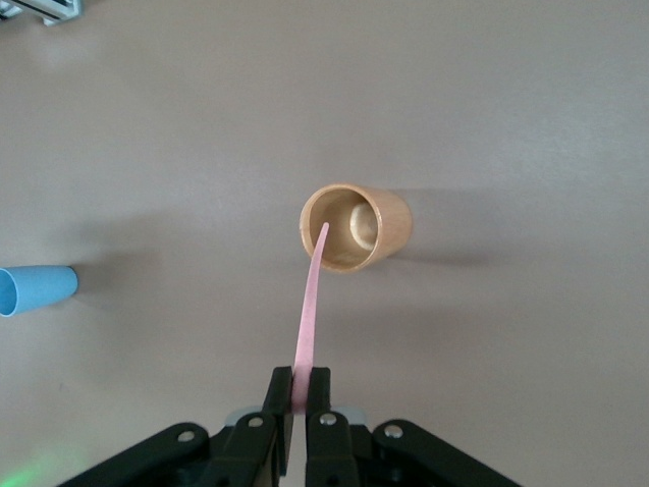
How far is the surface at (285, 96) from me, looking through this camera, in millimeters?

498 mm.

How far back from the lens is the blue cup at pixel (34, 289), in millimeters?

622 mm.

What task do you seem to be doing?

I seem to be putting a thin pink object into a tan cup, or taking it out.

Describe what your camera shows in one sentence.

A black gripper holds a thin, tapered pink object whose tip overlaps the opening of a tan wooden-looking cup, with a blue cup off to the left on a plain grey surface.

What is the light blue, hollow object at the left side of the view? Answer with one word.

Cup

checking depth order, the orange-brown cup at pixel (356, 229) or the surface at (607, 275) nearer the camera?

The surface at (607, 275).

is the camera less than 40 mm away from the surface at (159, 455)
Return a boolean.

False

